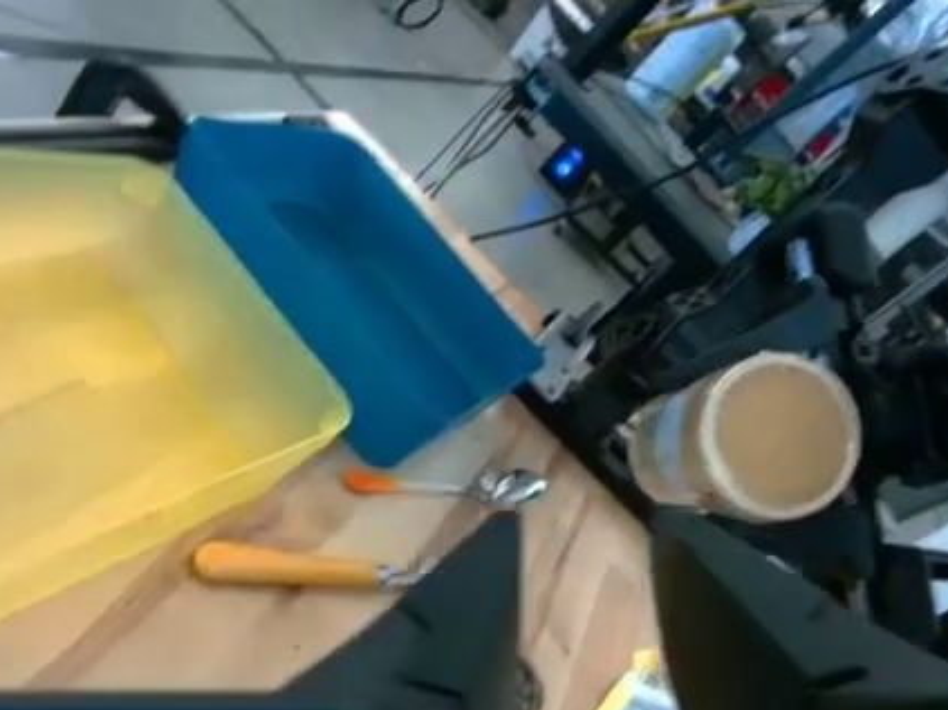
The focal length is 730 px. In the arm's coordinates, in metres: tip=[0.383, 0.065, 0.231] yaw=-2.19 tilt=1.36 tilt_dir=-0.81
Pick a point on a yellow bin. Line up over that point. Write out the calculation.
Yellow bin: pixel (63, 384)
Where the gripper would land: below the picture
Offset right in the picture ≈ -0.098 m
Offset up in the picture ≈ 0.213 m
Picture right, in the arm's axes = (cos(yaw), sin(yaw)) = (cos(-2.19), sin(-2.19)) = (-0.580, -0.814)
Picture up, in the arm's axes = (-sin(yaw), cos(yaw)) = (0.814, -0.580)
Move = offset right × picture right + offset up × picture up = -0.098 × (-0.580, -0.814) + 0.213 × (0.814, -0.580) = (0.230, -0.044) m
Target = tip + move = (0.383, 0.065) + (0.230, -0.044) = (0.613, 0.021) m
Distance to move = √(0.230² + (-0.044)²) = 0.234 m
Lined up before the move (within 0.02 m)? 0.234 ≥ 0.02, so no
